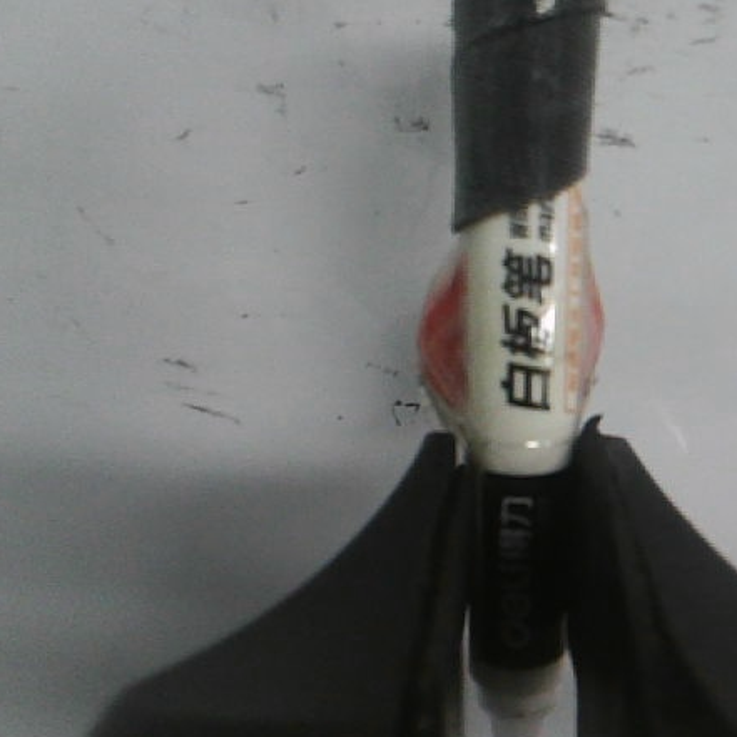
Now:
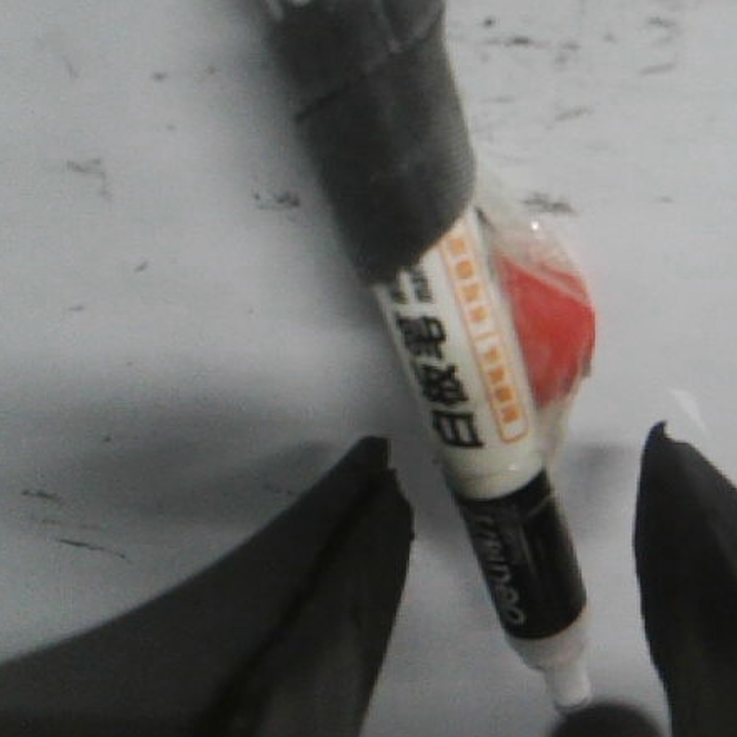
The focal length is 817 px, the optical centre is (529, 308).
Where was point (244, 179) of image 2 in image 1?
[389, 107]
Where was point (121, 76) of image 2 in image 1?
[311, 21]
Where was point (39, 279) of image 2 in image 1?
[217, 177]
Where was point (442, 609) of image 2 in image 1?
hidden
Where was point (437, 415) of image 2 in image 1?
moved
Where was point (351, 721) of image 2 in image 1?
on the gripper
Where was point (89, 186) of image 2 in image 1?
[271, 105]
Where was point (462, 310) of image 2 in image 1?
moved
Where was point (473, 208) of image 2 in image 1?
moved
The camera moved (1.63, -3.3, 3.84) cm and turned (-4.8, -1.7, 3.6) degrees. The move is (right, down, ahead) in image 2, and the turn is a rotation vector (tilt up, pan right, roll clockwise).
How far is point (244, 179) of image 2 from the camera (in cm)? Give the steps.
Match in image 1: (389, 107)
Lens distortion: small
Without the rotation = (389, 107) rotated by (4.8, 1.7, -3.6) degrees = (396, 43)
Shift in x = 396 − 244 = 152 px
Pixels from centre = 396 − 529 = -133 px
Depth = (focal length × move right − pixels from centre × move ahead) ÷ shift = (817 × 1.63 − (-133) × 3.84) ÷ 152 = (1331.71 − (-510.72)) ÷ 152 = 1842.43 ÷ 152 = 12.1 cm
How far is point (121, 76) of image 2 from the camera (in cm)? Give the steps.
Match in image 1: (311, 21)
Lens distortion: small
Without the rotation = (311, 21) rotated by (4.8, 1.7, -3.6) degrees = (310, -42)
Shift in x = 310 − 121 = 189 px
Pixels from centre = 310 − 529 = -219 px
Depth = (focal length × move right − pixels from centre × move ahead) ÷ shift = (817 × 1.63 − (-219) × 3.84) ÷ 189 = (1331.71 − (-840.96)) ÷ 189 = 2172.67 ÷ 189 = 11.5 cm
